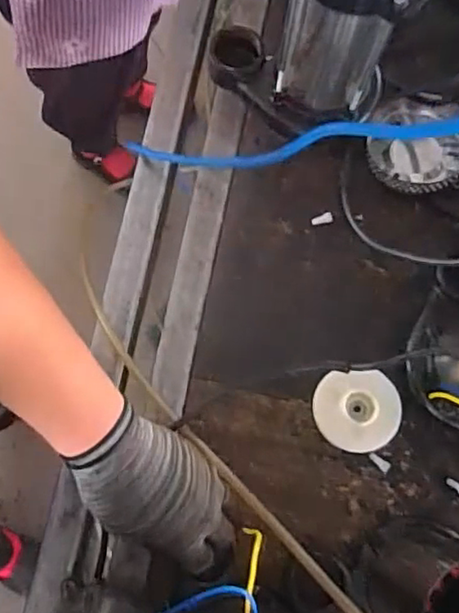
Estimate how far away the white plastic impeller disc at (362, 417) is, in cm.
59.1
